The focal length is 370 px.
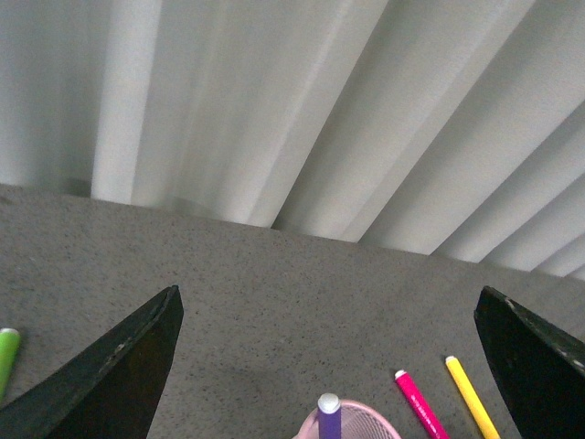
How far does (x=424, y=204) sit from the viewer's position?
0.596m

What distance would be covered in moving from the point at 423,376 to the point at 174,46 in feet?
1.520

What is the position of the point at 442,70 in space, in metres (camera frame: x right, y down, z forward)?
(0.169, -0.173, 0.407)

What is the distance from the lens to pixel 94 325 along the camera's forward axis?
1.084ft

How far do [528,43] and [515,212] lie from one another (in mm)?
310

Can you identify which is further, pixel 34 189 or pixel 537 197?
pixel 537 197

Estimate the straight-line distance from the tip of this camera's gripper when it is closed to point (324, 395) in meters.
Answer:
0.170

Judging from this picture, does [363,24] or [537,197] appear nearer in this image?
[363,24]

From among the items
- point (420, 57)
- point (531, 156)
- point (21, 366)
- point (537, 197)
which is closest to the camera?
point (21, 366)

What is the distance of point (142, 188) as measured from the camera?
0.444 meters

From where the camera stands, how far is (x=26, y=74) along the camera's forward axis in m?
0.351

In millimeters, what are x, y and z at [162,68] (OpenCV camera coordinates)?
(-124, -149, 345)

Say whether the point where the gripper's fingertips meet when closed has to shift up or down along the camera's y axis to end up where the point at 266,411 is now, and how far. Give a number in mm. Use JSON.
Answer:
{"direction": "down", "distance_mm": 152}

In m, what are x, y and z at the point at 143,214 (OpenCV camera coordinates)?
(-0.186, -0.013, 0.455)

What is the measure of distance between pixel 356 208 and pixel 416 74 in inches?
7.74

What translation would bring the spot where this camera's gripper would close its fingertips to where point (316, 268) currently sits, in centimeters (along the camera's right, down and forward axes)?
(2.5, 4.0, 41.5)

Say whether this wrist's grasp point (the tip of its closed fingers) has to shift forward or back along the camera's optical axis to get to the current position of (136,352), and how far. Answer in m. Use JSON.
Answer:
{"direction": "back", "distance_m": 0.027}

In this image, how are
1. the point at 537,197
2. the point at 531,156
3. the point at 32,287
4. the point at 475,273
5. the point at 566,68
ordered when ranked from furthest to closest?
the point at 475,273 → the point at 537,197 → the point at 531,156 → the point at 566,68 → the point at 32,287

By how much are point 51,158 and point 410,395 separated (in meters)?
0.496

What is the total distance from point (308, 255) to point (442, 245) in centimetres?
30.4

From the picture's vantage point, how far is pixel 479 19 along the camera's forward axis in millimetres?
371

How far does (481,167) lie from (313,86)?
31.6 cm

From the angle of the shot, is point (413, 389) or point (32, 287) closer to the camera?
point (32, 287)

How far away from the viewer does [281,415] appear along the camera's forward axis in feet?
1.115

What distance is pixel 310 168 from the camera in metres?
0.518

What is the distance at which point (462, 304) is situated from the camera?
60.9 cm

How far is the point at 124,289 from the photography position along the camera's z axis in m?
0.369
